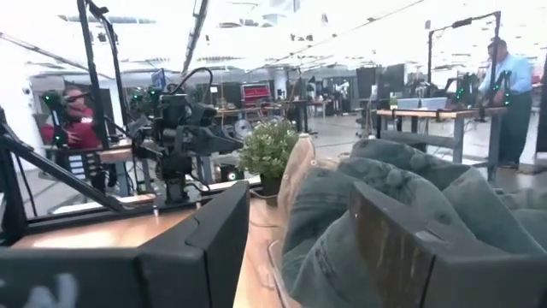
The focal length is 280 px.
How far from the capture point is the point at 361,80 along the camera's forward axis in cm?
459.0

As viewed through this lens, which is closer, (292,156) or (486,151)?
(292,156)

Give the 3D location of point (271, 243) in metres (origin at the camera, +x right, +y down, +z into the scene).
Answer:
(-0.003, 0.173, 0.540)

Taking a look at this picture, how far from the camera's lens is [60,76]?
4246 millimetres

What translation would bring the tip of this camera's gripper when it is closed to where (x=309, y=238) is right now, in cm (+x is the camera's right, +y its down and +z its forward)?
(2.6, 6.4, 16.3)

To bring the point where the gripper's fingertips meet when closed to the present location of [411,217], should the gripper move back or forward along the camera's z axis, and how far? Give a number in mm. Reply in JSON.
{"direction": "back", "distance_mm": 34}

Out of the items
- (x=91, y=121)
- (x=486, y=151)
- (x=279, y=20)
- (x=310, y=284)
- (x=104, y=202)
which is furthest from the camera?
(x=279, y=20)

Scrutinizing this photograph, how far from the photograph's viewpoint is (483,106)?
319.9cm

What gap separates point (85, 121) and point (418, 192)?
244.7 cm

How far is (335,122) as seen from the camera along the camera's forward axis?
189.74 inches

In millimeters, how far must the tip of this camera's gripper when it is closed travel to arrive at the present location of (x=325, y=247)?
108

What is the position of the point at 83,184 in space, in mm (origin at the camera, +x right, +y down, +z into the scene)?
(-470, 75, 682)

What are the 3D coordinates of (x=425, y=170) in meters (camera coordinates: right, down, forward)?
(0.143, 0.015, 0.259)

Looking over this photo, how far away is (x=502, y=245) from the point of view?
17.8cm

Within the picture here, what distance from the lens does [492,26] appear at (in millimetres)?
3156

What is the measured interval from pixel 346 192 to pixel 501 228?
0.122 meters

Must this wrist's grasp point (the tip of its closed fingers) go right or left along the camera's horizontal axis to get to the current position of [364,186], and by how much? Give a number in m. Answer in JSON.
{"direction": "right", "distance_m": 0.023}

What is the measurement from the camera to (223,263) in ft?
0.235

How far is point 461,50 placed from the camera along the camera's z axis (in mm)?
3556

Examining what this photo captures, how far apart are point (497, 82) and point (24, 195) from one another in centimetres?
416.6

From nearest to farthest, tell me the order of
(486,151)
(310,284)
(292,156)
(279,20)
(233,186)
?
(233,186) → (310,284) → (292,156) → (486,151) → (279,20)

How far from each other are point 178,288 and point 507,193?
0.329 meters

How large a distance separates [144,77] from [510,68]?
4.928 meters

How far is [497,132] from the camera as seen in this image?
10.838 feet

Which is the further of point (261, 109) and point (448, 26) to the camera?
point (261, 109)

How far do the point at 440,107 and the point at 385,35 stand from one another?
6.598 feet

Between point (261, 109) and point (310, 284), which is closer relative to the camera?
point (310, 284)
